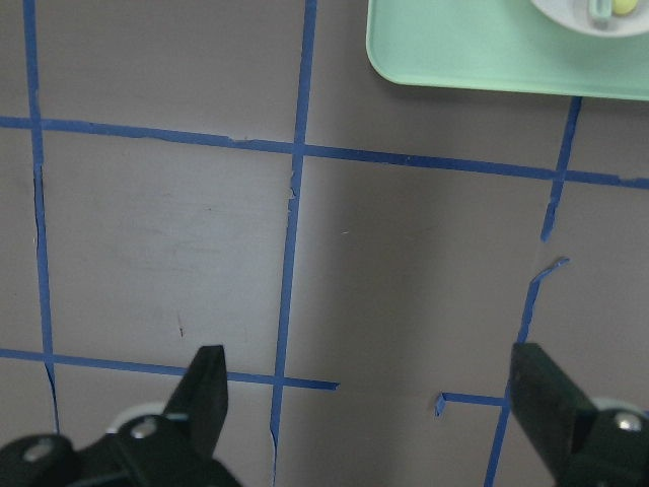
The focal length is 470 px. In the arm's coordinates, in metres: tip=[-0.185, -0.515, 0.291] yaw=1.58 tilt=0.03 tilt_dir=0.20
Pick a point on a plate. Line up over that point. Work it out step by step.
Plate: pixel (627, 24)
Going straight down, the gripper lands at: (350, 210)
Offset right in the image ≈ 0.231 m
Offset up in the image ≈ 0.154 m
Image right, in the arm's axes = (cos(yaw), sin(yaw)) = (cos(1.58), sin(1.58)) = (-0.009, 1.000)
Image up, in the arm's axes = (-sin(yaw), cos(yaw)) = (-1.000, -0.009)
Move = offset right × image right + offset up × image up = 0.231 × (-0.009, 1.000) + 0.154 × (-1.000, -0.009) = (-0.156, 0.230) m
Goal = tip + move = (-0.185, -0.515) + (-0.156, 0.230) = (-0.341, -0.285) m
Distance to move = √((-0.156)² + 0.230²) = 0.278 m
Lined up already (within 0.02 m)? 0.278 ≥ 0.02, so no
